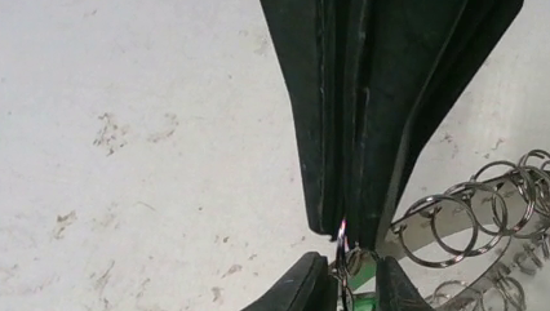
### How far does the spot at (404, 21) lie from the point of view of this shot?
9.7 centimeters

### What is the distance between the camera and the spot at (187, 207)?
36.7 centimeters

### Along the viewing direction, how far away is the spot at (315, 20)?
10.5 centimeters

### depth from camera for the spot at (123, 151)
41.2 centimeters

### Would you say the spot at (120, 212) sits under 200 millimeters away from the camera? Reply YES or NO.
NO

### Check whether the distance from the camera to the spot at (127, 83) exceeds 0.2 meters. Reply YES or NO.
YES

